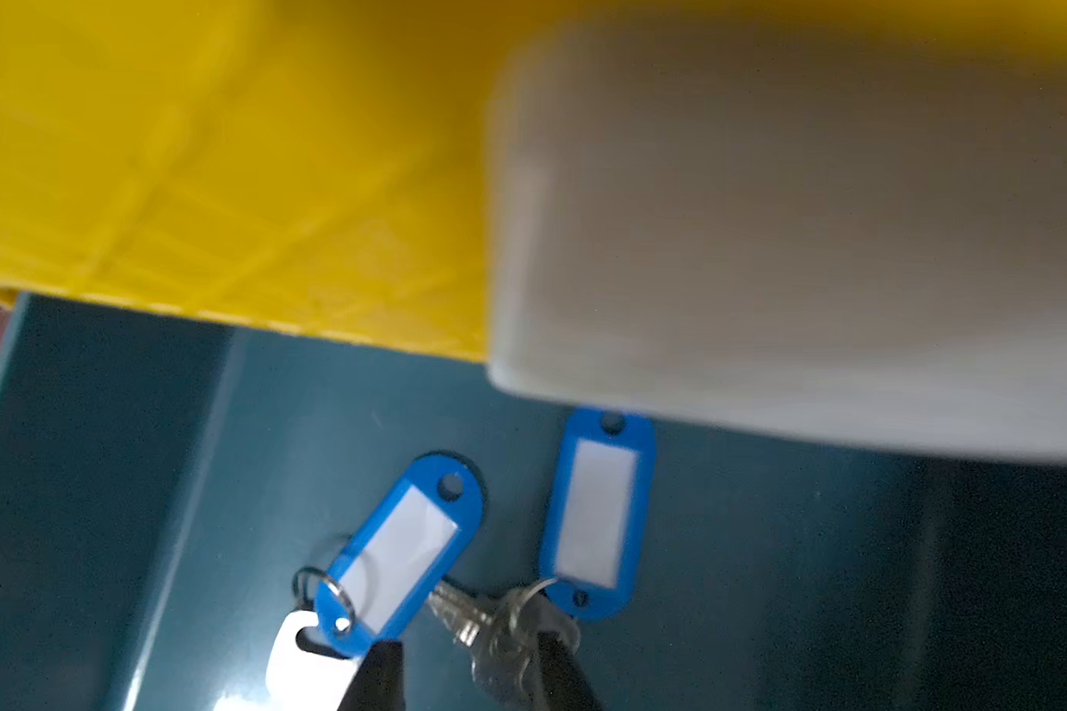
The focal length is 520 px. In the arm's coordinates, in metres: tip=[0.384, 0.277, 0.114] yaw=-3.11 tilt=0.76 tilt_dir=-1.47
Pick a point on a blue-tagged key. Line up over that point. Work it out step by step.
Blue-tagged key: pixel (391, 564)
Spot straight below the gripper: (474, 630)
Error right in the image ≈ -0.021 m
Error up in the image ≈ 0.014 m
Image right, in the arm's axes = (cos(yaw), sin(yaw)) = (cos(-3.11), sin(-3.11)) = (-1.000, -0.032)
Image up, in the arm's axes = (-sin(yaw), cos(yaw)) = (0.032, -1.000)
Move = error right · image right + error up · image up = -0.021 · (-1.000, -0.032) + 0.014 · (0.032, -1.000) = (0.021, -0.013) m
Goal = tip + move = (0.384, 0.277) + (0.021, -0.013) = (0.405, 0.264) m
Length of the move = √(0.021² + (-0.013)²) = 0.025 m
Lined up before moving (within 0.02 m)? 0.025 ≥ 0.02, so no
